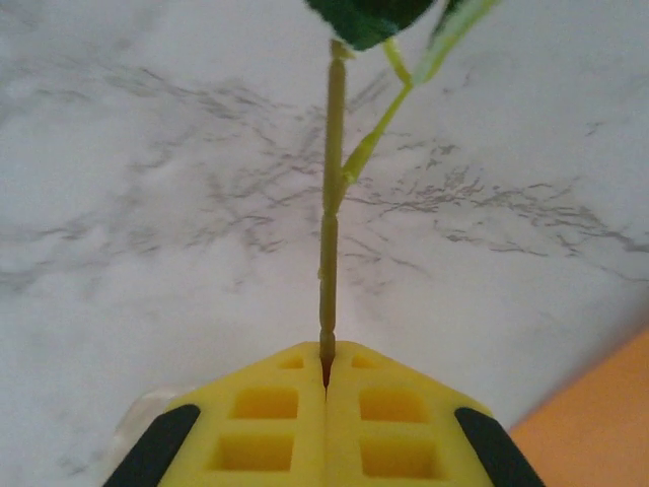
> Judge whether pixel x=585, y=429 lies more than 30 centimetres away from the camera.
No.
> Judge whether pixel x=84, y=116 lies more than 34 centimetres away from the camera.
No.
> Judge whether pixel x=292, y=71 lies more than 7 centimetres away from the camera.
Yes.
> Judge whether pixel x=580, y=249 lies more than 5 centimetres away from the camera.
Yes.
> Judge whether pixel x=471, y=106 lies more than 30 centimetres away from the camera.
No.
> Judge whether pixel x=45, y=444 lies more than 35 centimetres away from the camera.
No.
